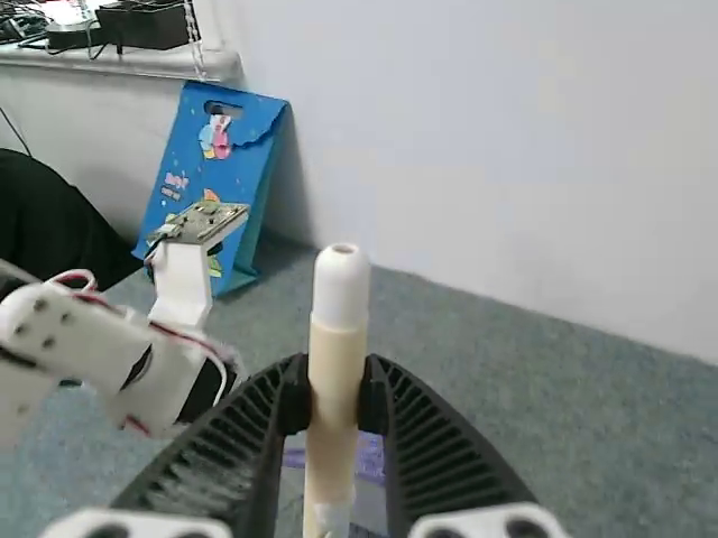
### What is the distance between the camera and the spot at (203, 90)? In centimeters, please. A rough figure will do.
72 cm

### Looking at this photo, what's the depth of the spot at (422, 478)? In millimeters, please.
87 mm

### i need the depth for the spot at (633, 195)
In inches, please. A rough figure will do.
19 in

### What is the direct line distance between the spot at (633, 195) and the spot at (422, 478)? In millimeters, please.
464 mm

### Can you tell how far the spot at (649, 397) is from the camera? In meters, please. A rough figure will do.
0.48 m

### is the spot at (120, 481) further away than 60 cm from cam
nope

